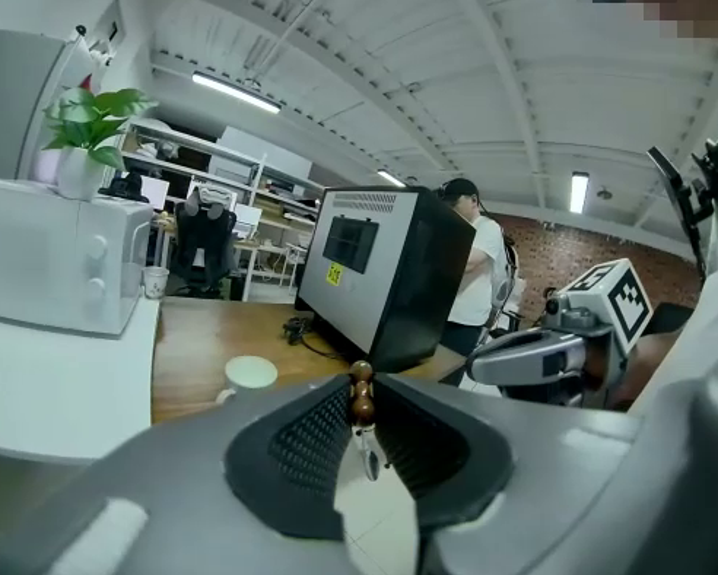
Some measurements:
### From this vantage point, how far off is the point at x=359, y=396 in centimetres? Return JSON.
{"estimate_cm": 11}

### Which of the spot at pixel x=285, y=288 and the spot at pixel x=358, y=175 is at the greater distance from the camera? Return JSON.
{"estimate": "spot at pixel x=358, y=175"}

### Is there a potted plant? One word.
Yes

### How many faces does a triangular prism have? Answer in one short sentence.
A triangular prism has five faces.

### Between the spot at pixel x=299, y=79 and the spot at pixel x=533, y=299, which is at greater depth? Return JSON.
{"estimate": "spot at pixel x=533, y=299"}

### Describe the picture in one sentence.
A gripper holds an object with a brown beaded handle in front of a table with a mug and a large boxy appliance, with a plant on a white microwave at left and a person in a cap in the background.

### Can you tell how far the spot at pixel x=553, y=221 is from the camera in centimetres? Return JSON.
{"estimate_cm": 298}

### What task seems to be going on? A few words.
Moving a brown-handled utensil with a gripper

